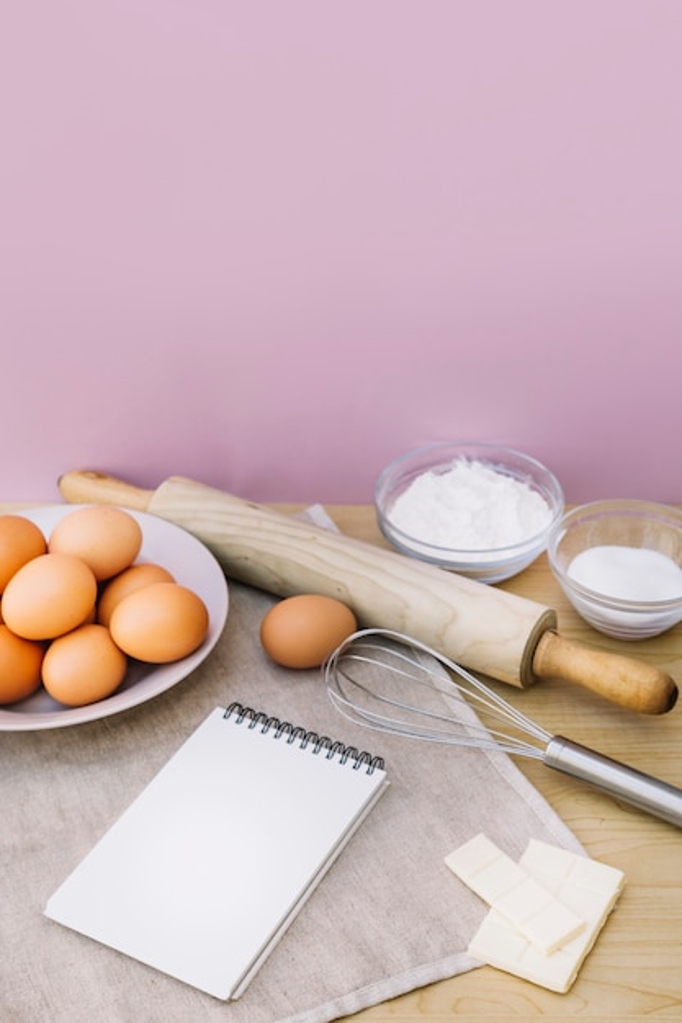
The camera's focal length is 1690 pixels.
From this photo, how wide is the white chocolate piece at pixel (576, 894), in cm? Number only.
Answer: 5.5
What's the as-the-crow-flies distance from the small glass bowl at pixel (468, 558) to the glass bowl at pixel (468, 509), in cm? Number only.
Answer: 3.7
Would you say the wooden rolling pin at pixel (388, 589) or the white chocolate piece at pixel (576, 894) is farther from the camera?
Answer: wooden rolling pin
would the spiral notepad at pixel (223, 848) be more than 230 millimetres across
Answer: No.
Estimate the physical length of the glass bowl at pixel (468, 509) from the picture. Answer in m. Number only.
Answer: 0.118
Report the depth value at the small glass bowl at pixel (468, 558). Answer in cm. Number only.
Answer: 104.8
